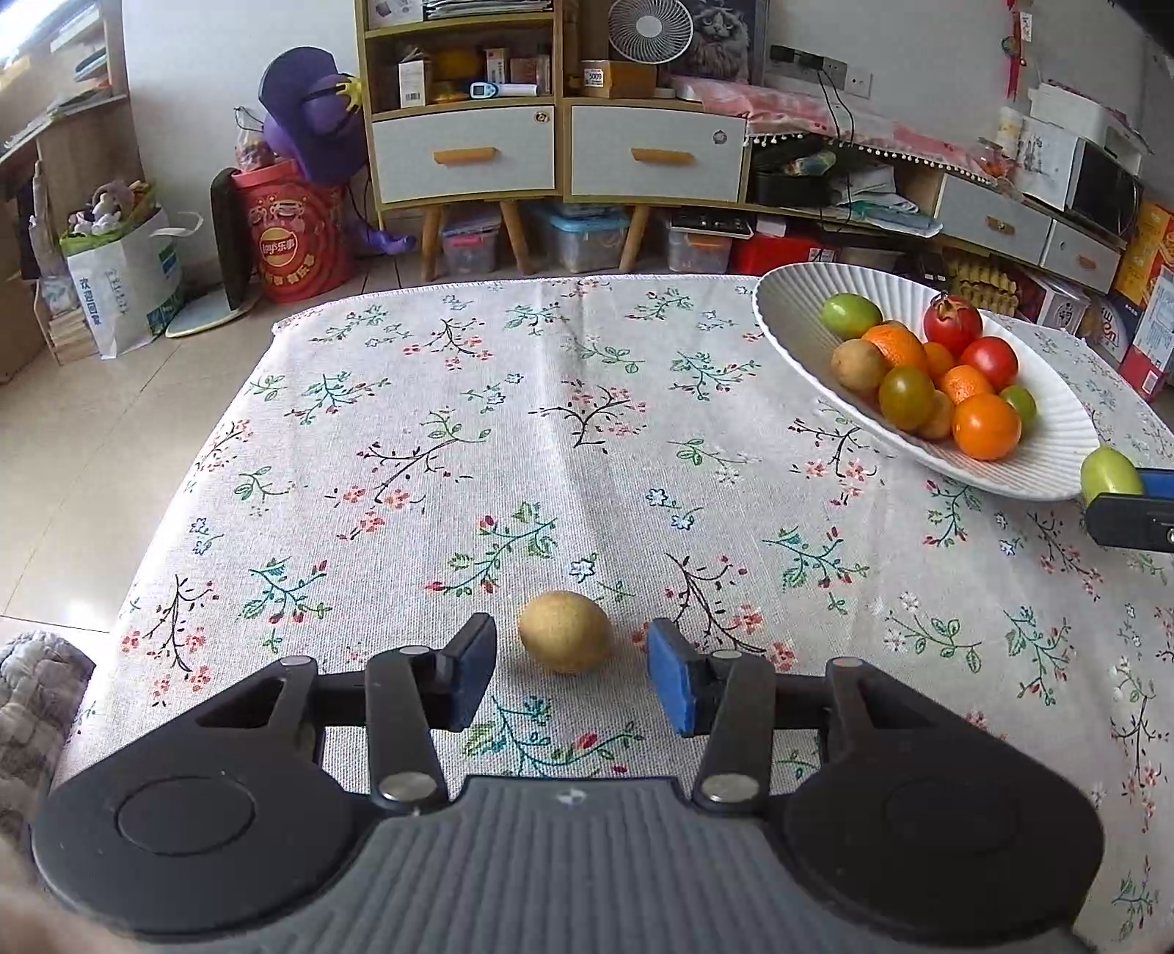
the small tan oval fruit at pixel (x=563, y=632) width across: 1 inch
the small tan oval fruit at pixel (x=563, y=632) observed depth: 6 inches
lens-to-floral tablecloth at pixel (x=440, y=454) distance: 9 inches
